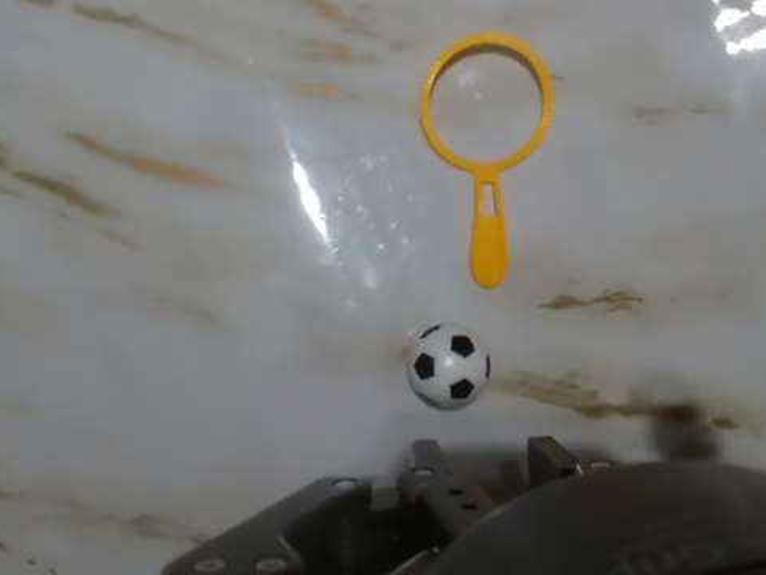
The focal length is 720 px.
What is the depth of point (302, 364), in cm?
32.5
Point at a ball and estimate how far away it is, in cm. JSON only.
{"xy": [449, 366], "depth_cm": 29.4}
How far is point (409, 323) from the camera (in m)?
0.326
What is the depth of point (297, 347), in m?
0.326
